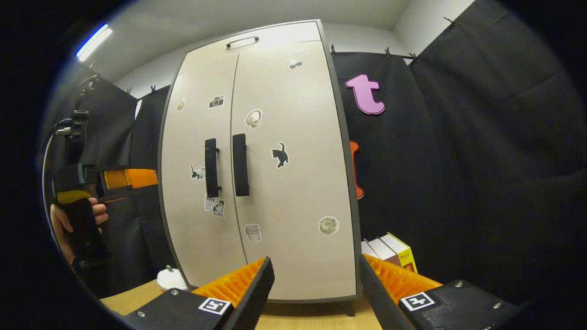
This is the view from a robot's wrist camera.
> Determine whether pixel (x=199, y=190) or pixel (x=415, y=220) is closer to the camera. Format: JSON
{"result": "pixel (x=199, y=190)"}
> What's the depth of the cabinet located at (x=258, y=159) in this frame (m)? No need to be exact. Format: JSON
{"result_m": 0.42}
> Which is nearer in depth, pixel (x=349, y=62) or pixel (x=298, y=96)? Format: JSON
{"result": "pixel (x=298, y=96)"}
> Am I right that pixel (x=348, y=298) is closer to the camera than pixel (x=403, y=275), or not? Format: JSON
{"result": false}
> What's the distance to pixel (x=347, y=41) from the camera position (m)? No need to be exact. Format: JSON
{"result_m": 1.36}
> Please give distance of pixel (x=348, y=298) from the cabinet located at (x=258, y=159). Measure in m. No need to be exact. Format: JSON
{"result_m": 0.46}
